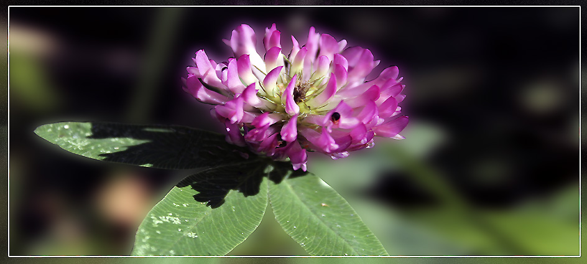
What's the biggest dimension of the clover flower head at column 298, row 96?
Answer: 0.029 meters
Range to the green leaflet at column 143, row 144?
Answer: 0.080 meters
